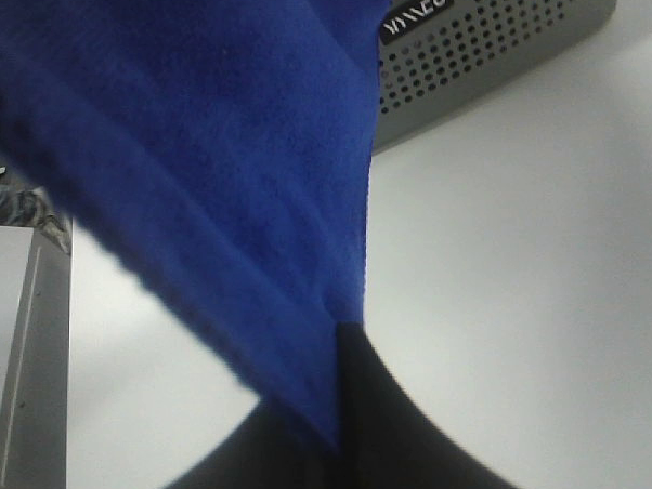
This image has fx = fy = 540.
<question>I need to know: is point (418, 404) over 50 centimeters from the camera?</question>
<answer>no</answer>
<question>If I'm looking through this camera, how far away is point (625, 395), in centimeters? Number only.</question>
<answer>26.9</answer>
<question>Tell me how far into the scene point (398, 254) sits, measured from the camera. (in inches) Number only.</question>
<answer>15.3</answer>
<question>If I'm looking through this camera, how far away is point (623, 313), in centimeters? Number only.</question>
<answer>29.4</answer>
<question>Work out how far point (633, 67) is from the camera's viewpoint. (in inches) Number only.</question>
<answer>15.9</answer>
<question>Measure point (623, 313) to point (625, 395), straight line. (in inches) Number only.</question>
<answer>1.8</answer>
